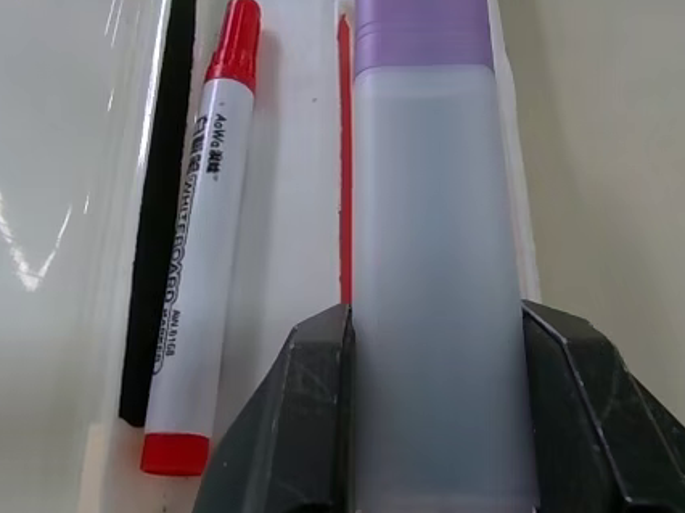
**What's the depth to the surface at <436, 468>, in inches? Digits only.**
3.2

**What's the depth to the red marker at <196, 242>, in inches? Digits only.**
5.8

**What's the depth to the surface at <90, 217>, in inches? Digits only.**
5.9

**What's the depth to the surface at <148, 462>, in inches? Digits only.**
4.9

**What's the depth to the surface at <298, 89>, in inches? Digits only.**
6.7

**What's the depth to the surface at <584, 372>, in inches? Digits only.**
2.8

